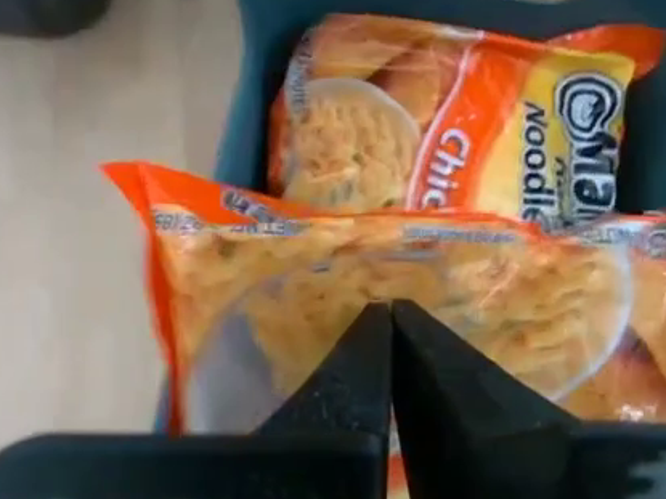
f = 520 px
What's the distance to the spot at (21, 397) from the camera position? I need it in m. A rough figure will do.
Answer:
0.17 m from the camera.
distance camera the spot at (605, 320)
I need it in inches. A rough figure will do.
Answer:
About 5 in from the camera.
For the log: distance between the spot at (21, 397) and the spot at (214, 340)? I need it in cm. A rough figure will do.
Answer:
~9 cm
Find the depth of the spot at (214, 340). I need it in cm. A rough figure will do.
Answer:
Close to 12 cm.
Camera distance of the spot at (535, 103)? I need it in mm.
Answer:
160 mm.
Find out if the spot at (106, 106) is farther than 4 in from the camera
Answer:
Yep.
